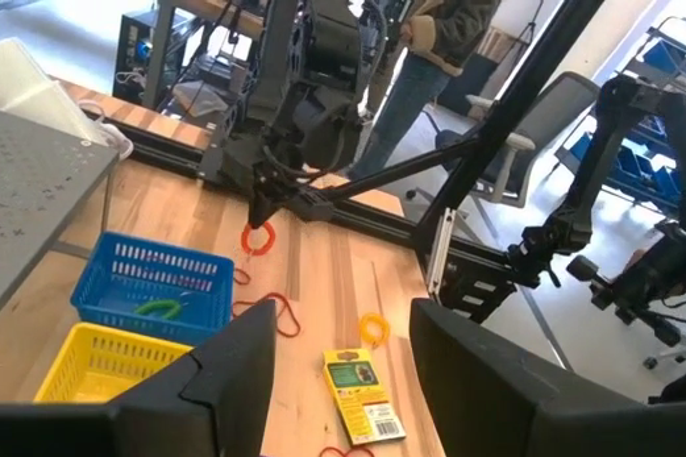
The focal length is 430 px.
Q1. Should a planner that only sees the right half of the picture be able to grasp the yellow basket @ (109, 357)?
(a) no (b) yes
A1. a

Q2. If the blue bin @ (141, 270) must end up exactly halfway across the photo, which way does it travel, right or left?
(a) right (b) left
A2. a

